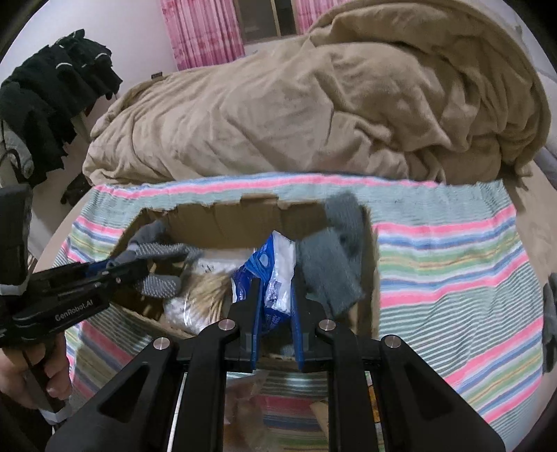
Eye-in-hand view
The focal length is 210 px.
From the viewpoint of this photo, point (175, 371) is 6 cm away.
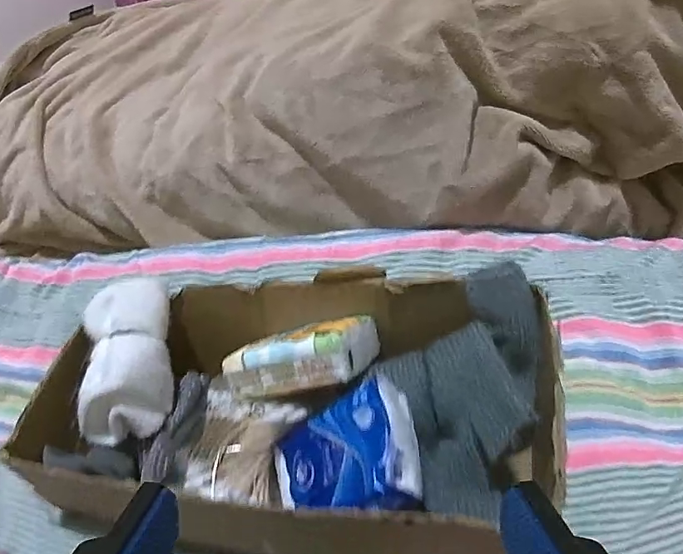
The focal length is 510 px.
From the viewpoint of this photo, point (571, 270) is 31 cm away.
